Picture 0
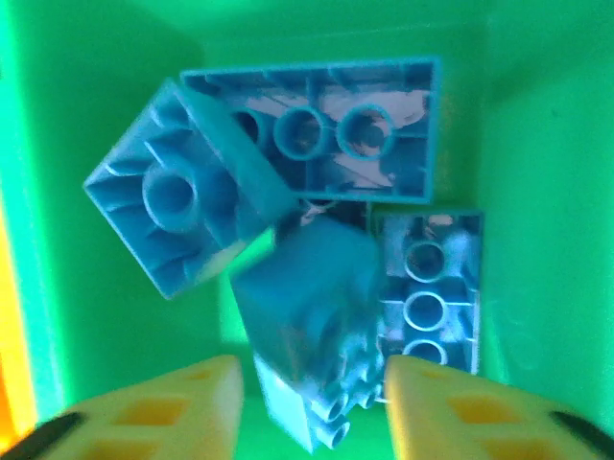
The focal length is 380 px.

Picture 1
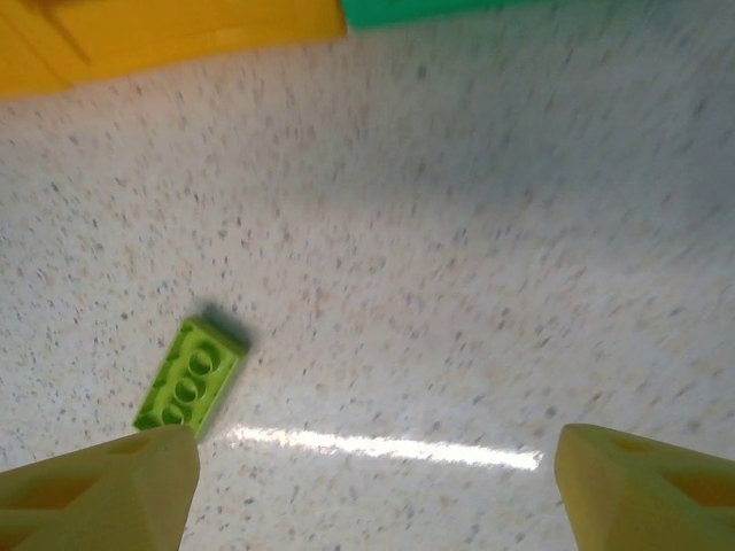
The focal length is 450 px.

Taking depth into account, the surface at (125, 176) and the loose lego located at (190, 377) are 101 mm apart.
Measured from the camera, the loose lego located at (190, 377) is 207 mm away.
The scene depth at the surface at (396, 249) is 187 mm.
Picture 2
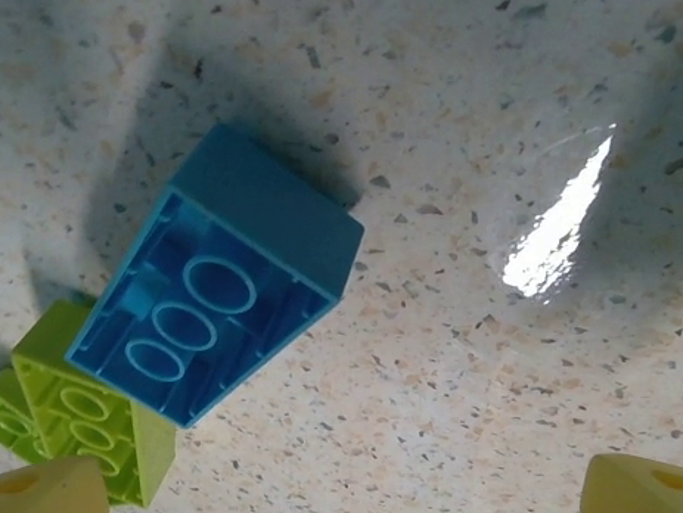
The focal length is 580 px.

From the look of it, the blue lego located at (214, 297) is 101 mm from the camera.
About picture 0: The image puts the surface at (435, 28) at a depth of 120 mm.
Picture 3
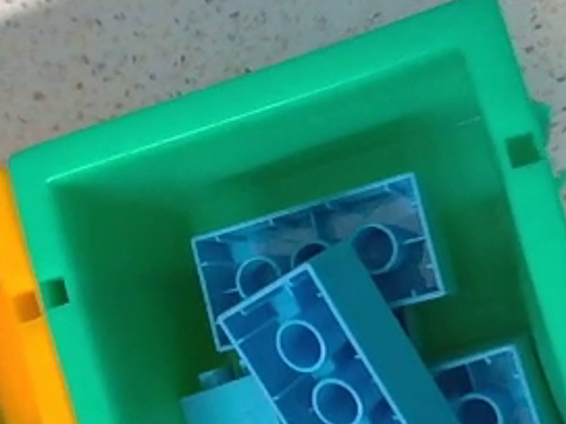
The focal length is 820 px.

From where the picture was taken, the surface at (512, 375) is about 197 mm away.
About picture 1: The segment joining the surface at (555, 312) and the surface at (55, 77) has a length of 214 mm.
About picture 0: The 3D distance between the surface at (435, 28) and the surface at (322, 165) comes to 63 mm.
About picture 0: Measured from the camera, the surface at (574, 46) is 75 mm away.
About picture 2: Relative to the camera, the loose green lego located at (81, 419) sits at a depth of 149 mm.
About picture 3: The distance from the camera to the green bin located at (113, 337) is 199 mm.
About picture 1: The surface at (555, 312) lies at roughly 175 mm from the camera.
